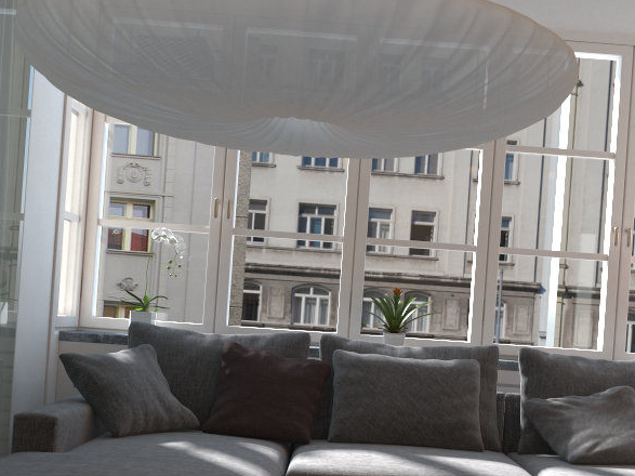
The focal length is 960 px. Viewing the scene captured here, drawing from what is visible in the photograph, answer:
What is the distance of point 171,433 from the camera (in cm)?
390

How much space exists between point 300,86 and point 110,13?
42 centimetres

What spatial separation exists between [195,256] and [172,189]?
15.1 ft

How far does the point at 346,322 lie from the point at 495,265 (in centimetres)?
83

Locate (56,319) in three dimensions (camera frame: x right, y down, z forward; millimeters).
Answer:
(-1221, 386, 4525)

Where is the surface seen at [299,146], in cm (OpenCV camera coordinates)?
(-5, -26, 282)

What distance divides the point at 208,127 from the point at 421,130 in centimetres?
58

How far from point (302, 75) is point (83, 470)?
1.50 metres

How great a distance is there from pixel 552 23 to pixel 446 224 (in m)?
54.4

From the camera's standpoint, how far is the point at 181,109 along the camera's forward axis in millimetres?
2408

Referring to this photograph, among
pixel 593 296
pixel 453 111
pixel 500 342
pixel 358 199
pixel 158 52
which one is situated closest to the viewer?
pixel 158 52

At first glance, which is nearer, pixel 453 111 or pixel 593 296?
pixel 453 111

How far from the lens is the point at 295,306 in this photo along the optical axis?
6108 centimetres

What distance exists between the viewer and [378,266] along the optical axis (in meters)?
60.0

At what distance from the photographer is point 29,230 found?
409 centimetres

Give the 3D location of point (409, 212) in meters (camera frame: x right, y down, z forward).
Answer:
(5.74, -1.57, 59.77)

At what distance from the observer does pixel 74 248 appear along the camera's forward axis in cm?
1978

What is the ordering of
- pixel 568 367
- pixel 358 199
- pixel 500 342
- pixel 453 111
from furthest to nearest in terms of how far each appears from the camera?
pixel 500 342
pixel 358 199
pixel 568 367
pixel 453 111

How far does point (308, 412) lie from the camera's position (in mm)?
4014

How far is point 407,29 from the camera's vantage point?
1.99m

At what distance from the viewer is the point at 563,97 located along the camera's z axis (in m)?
2.51

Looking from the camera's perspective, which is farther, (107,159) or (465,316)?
(107,159)

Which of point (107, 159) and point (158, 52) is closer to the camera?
point (158, 52)
